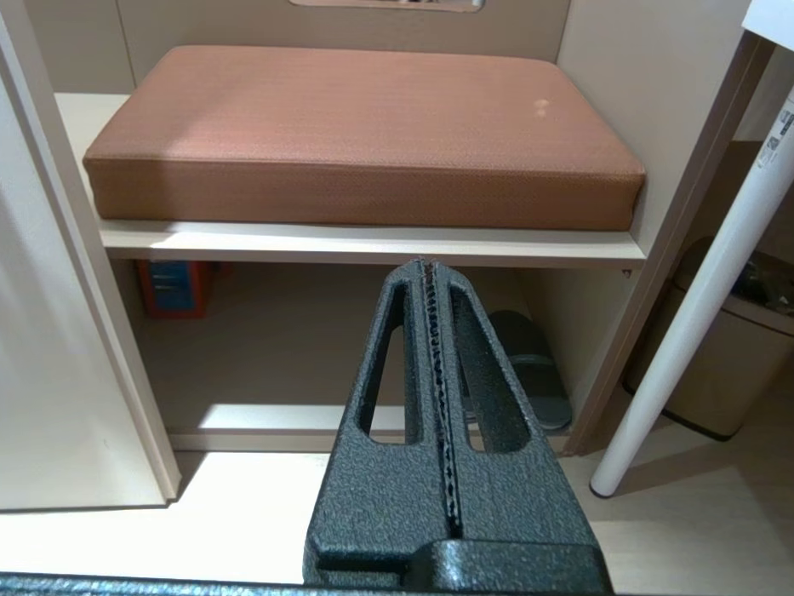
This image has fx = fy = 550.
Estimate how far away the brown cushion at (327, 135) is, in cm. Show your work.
True size ≈ 68.2 cm
Edge pixels: (102, 130), (622, 143)
Size in pixels = √((622 − 102)² + (143 − 130)²) = 520 px
Distance from the camera = focal length × true size / size in pixels = 550 × 68.2 / 520 = 72.1 cm
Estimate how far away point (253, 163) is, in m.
0.664
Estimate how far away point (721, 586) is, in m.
0.812
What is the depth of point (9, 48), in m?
0.442
